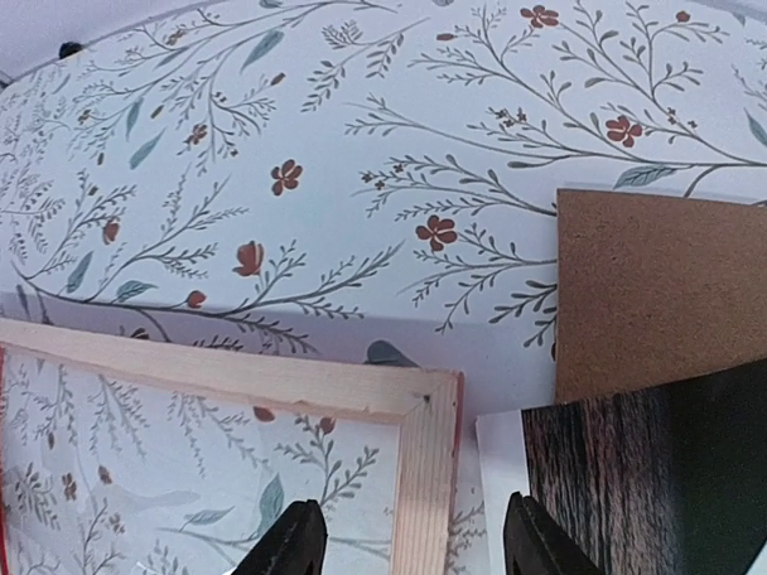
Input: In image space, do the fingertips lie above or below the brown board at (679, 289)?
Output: below
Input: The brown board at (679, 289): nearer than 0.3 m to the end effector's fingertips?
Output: yep
